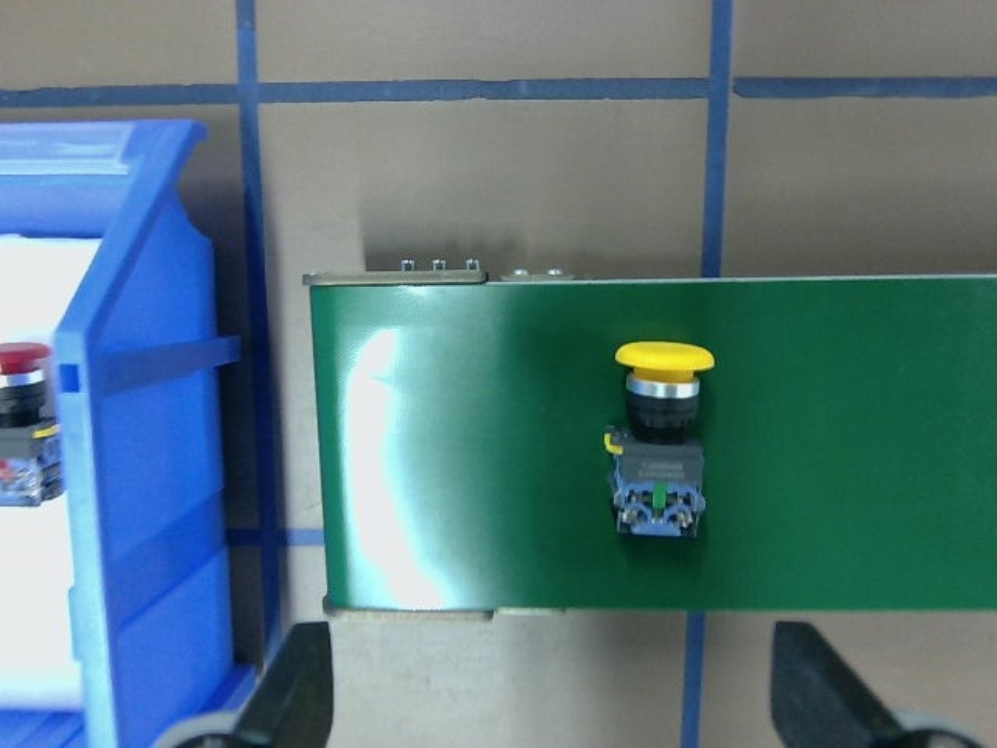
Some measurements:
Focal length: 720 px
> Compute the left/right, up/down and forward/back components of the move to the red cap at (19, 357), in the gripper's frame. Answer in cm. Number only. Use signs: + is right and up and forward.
-24.2, 4.6, 18.4
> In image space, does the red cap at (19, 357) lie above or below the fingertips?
above
